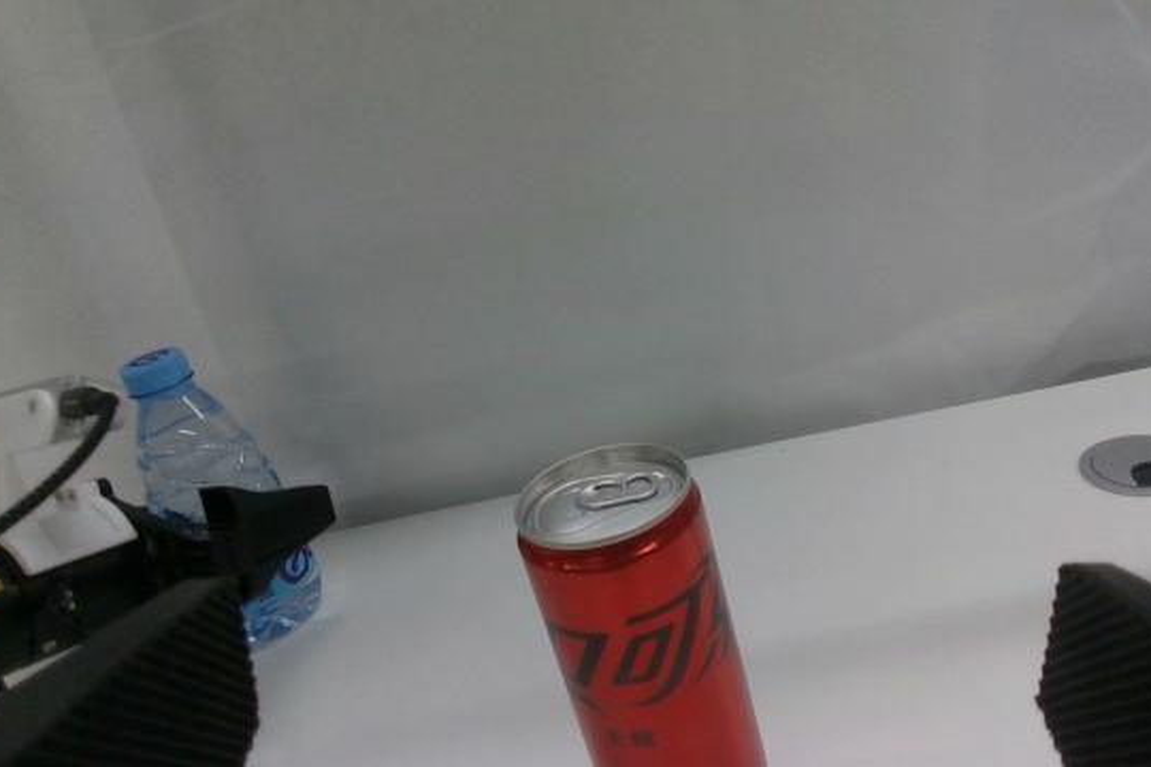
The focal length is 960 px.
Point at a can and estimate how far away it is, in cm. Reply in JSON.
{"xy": [642, 608], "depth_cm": 26.0}
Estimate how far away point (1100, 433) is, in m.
0.527
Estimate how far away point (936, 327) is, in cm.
61.2
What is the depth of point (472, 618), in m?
0.510
